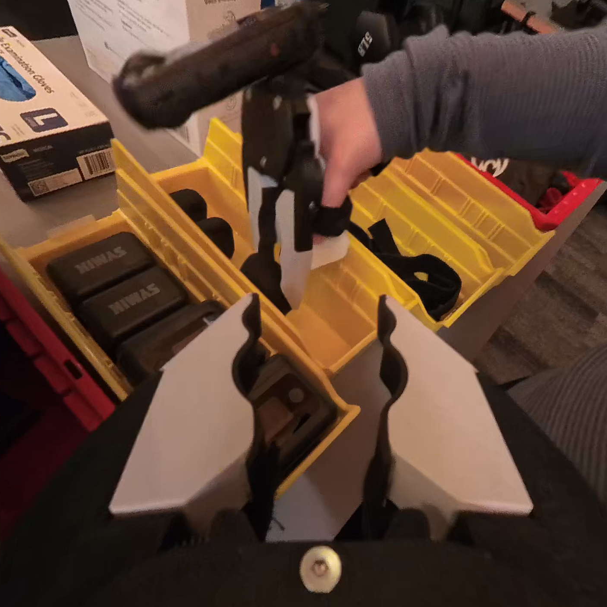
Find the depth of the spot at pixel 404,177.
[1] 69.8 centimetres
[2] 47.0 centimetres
[2]
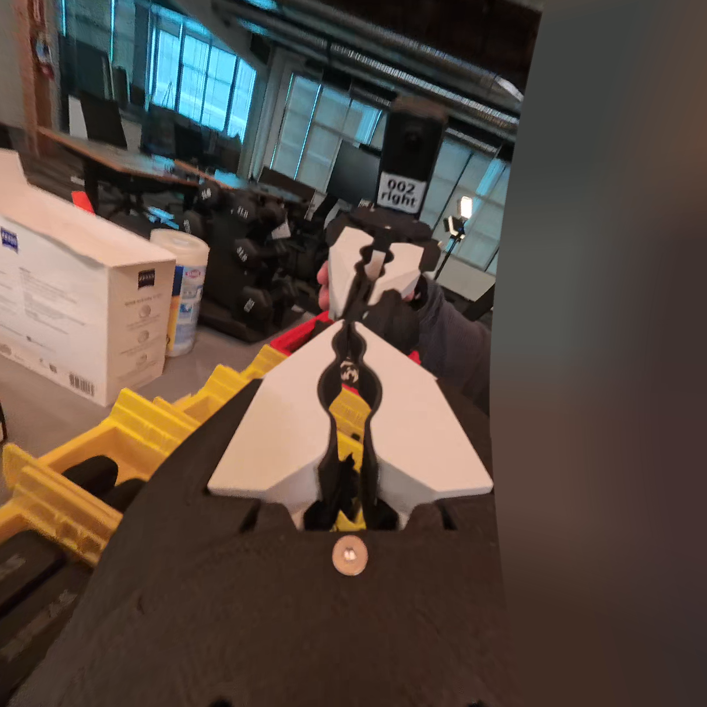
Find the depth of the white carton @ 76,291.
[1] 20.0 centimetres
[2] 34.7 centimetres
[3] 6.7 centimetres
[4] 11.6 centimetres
[2]
